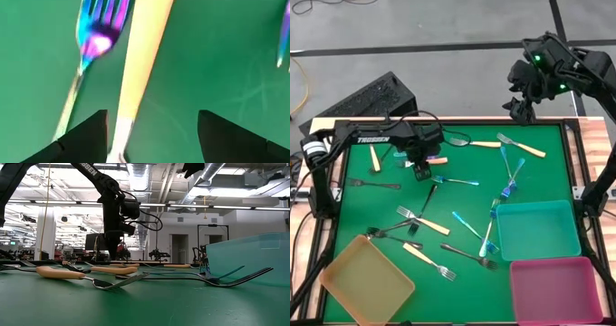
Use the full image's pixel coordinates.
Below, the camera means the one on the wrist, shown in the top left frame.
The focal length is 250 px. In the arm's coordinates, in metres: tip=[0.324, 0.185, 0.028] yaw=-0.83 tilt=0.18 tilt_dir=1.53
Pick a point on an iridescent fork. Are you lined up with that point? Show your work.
Iridescent fork: pixel (98, 38)
Where the gripper would land: (156, 100)
Offset right in the image ≈ -0.031 m
Offset up in the image ≈ 0.034 m
Image right, in the arm's axes = (cos(yaw), sin(yaw)) = (cos(-0.83), sin(-0.83)) = (0.675, -0.738)
Image up, in the arm's axes = (-sin(yaw), cos(yaw)) = (0.738, 0.675)
Move = offset right · image right + offset up · image up = -0.031 · (0.675, -0.738) + 0.034 · (0.738, 0.675) = (0.004, 0.046) m
Target = tip + move = (0.324, 0.185) + (0.004, 0.046) = (0.328, 0.231) m
Length of the move = √(0.004² + 0.046²) = 0.046 m
Lined up (within 0.02 m)? 0.046 ≥ 0.02, so no
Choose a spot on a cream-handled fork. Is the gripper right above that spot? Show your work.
Cream-handled fork: pixel (140, 53)
Where the gripper would land: (156, 100)
Offset right in the image ≈ -0.008 m
Offset up in the image ≈ 0.027 m
Image right, in the arm's axes = (cos(yaw), sin(yaw)) = (cos(-0.83), sin(-0.83)) = (0.675, -0.738)
Image up, in the arm's axes = (-sin(yaw), cos(yaw)) = (0.738, 0.675)
Move = offset right · image right + offset up · image up = -0.008 · (0.675, -0.738) + 0.027 · (0.738, 0.675) = (0.015, 0.024) m
Target = tip + move = (0.324, 0.185) + (0.015, 0.024) = (0.339, 0.209) m
Length of the move = √(0.015² + 0.024²) = 0.028 m
Lined up (within 0.02 m)? 0.028 ≥ 0.02, so no
